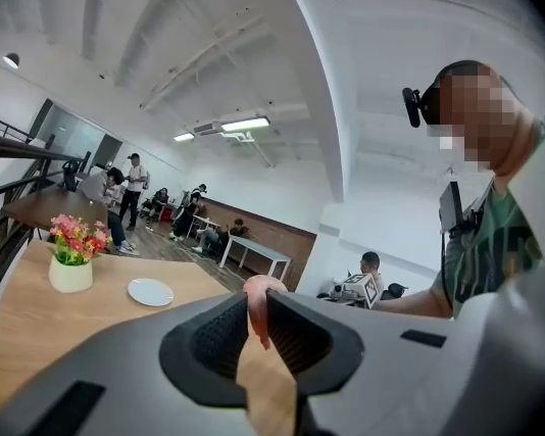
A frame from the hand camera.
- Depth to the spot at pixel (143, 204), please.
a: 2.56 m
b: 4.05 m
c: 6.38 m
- b
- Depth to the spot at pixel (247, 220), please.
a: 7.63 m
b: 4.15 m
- b
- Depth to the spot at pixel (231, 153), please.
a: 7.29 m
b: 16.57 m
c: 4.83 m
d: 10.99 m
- c
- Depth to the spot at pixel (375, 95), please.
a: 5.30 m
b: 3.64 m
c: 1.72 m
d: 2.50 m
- c
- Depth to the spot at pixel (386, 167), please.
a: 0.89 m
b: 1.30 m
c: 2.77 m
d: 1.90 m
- c
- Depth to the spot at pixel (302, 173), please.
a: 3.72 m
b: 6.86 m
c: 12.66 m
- a
